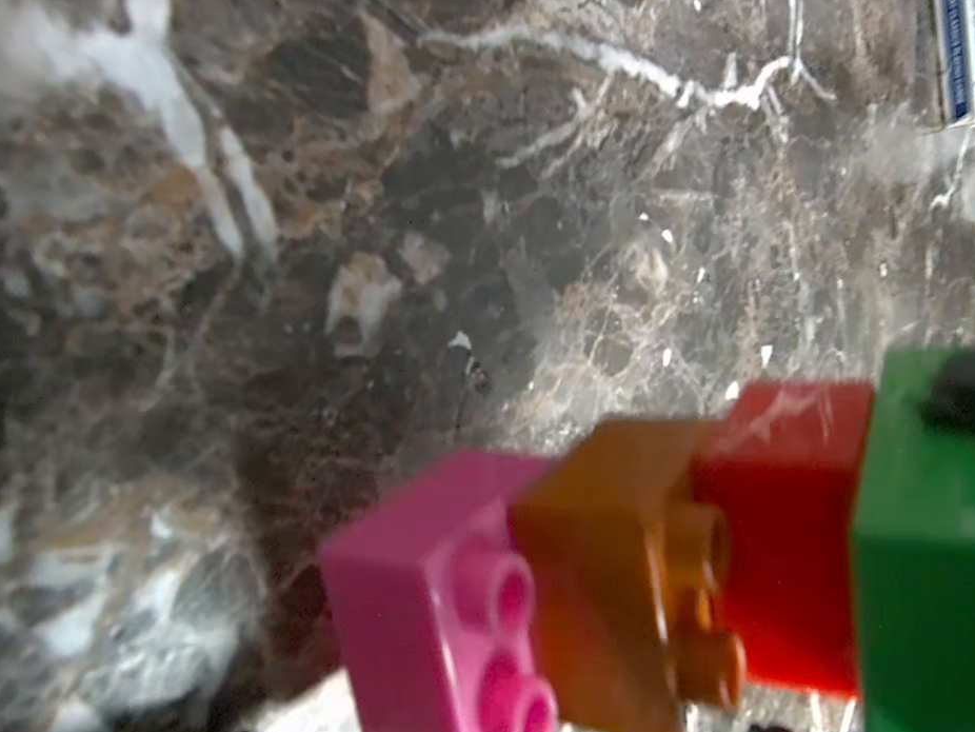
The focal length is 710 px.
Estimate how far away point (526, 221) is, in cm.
14.4
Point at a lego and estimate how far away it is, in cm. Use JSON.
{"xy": [429, 580], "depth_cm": 8.1}
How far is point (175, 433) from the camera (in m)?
0.091
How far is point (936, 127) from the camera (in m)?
0.441
